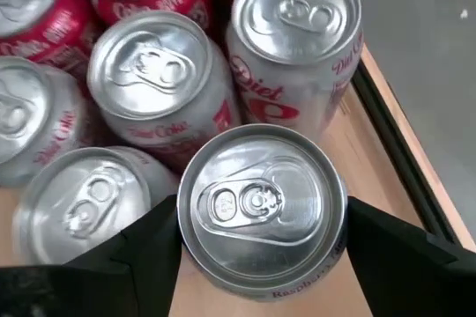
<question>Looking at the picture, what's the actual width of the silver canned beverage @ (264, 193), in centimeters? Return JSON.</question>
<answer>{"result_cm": 5.6}</answer>
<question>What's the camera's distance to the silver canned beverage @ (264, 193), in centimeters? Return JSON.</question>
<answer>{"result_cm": 9.7}</answer>
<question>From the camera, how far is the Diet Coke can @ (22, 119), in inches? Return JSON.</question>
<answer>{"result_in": 4.7}</answer>
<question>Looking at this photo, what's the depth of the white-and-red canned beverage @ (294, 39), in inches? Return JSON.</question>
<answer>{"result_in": 4.6}</answer>
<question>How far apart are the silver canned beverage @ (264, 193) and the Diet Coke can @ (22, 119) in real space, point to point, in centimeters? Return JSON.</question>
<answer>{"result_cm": 10.7}</answer>
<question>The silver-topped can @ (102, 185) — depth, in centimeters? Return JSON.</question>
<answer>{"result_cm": 11.1}</answer>
